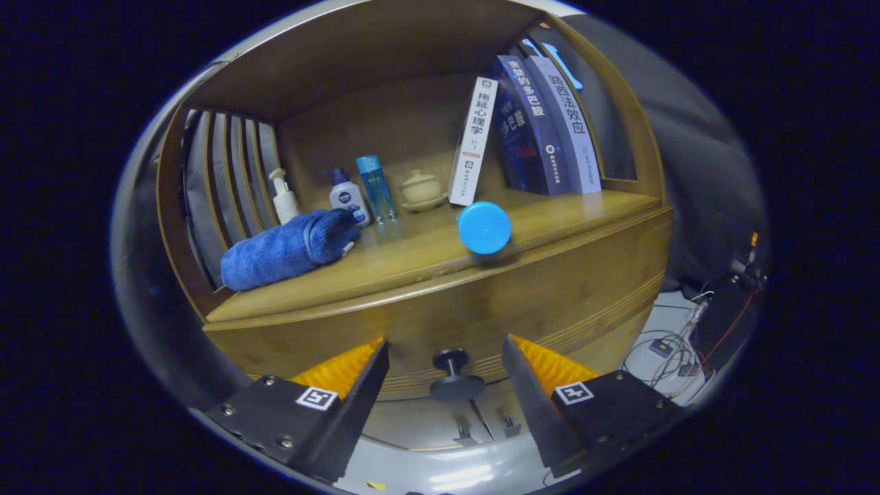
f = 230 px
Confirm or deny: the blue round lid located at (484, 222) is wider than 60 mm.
No.

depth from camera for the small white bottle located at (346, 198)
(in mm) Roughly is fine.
374 mm.

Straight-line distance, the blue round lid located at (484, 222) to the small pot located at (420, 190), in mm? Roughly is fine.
254 mm.

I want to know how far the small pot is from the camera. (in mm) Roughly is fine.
352 mm.

